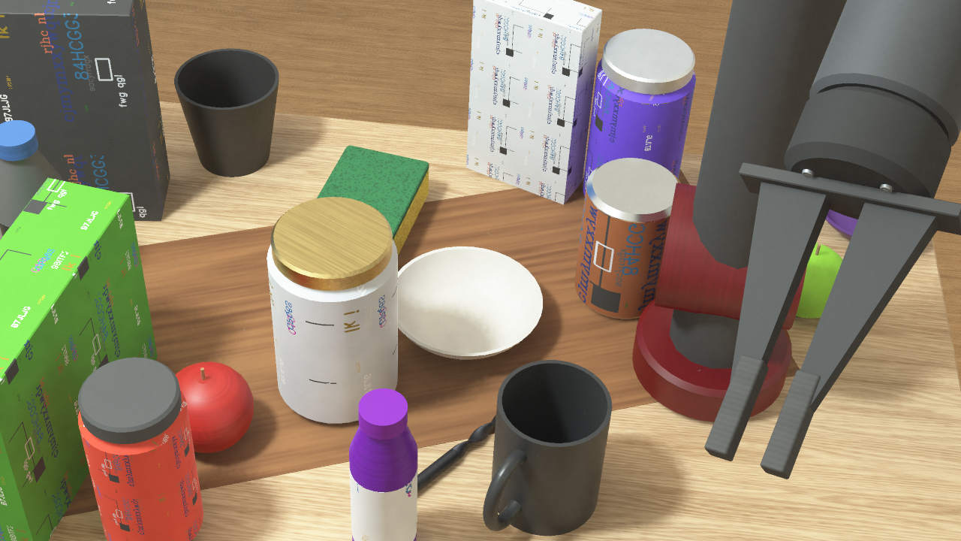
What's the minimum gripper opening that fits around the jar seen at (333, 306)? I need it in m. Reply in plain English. I'd estimate 0.086 metres.
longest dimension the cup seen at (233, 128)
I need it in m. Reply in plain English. It's 0.109 metres long.
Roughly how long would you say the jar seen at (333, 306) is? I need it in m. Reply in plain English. 0.164 metres or so.
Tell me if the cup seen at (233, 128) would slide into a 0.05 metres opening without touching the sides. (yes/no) no
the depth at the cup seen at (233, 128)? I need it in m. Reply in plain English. Maybe 1.176 metres.
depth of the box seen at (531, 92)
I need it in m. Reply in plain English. Estimated at 1.153 metres.
